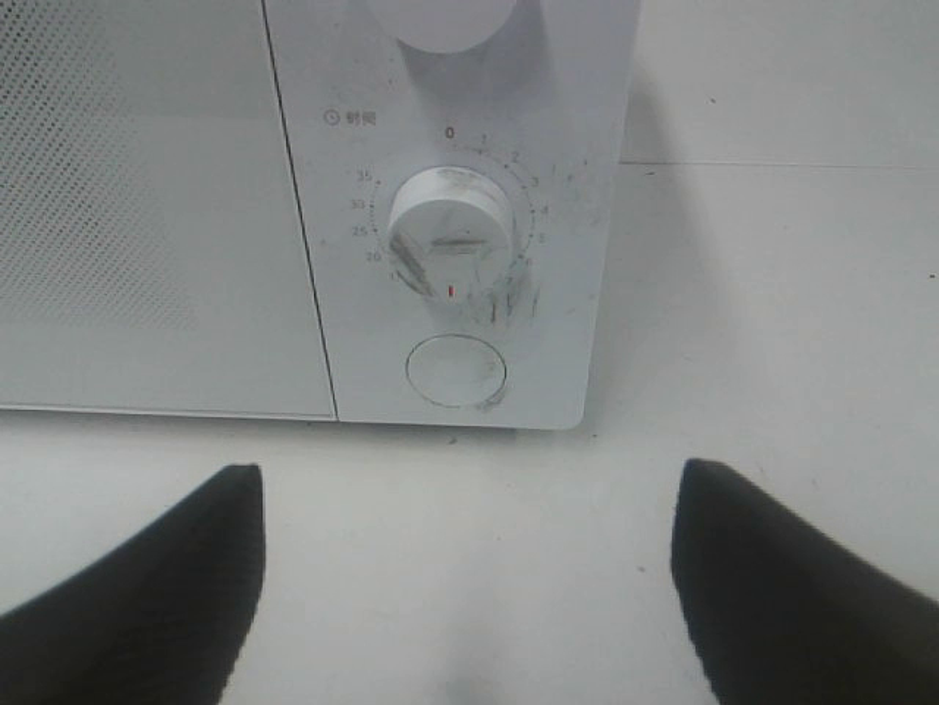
Sorting the large dial at pixel (451, 223) and the smaller round button at pixel (455, 370) by pixel row counted from the top, largest first, which ends up first in the list: the large dial at pixel (451, 223) or the smaller round button at pixel (455, 370)?
The smaller round button
Sweeping your gaze up the frame from its lower edge, which would you notice first, the large dial at pixel (451, 223) or the smaller round button at pixel (455, 370)?
The smaller round button
